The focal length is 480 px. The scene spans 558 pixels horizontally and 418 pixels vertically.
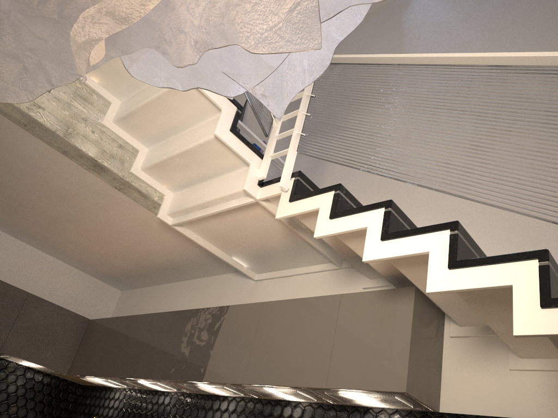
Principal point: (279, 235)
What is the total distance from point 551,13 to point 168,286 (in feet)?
12.4

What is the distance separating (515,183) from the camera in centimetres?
166

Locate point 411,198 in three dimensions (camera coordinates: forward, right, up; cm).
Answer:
(320, 88, 25)

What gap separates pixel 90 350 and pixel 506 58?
3.85 meters

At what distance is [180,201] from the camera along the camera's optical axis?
321cm

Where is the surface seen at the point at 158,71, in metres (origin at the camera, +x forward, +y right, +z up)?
(0.87, -0.22, 0.30)

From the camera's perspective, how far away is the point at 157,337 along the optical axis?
3.67 meters

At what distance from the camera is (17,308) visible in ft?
13.4

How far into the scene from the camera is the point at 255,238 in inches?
129

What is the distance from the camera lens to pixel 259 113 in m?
2.80

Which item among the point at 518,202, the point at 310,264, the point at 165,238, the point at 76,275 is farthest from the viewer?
the point at 76,275

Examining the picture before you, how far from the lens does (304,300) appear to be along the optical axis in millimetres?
2863

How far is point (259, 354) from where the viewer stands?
2.88 m

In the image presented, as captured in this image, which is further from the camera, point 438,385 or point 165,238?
point 165,238

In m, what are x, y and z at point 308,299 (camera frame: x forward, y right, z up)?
(2.85, 0.17, -0.38)

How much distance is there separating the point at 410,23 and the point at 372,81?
7.00 feet

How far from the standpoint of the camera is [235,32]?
1.90ft

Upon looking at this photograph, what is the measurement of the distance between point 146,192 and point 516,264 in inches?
92.6

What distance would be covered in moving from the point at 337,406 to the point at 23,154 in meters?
2.51

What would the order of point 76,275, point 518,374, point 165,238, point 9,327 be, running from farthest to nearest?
point 76,275
point 9,327
point 165,238
point 518,374

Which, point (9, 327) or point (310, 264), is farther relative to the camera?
point (9, 327)

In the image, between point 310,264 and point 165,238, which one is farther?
point 165,238

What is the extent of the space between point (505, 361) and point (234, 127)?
6.02 feet
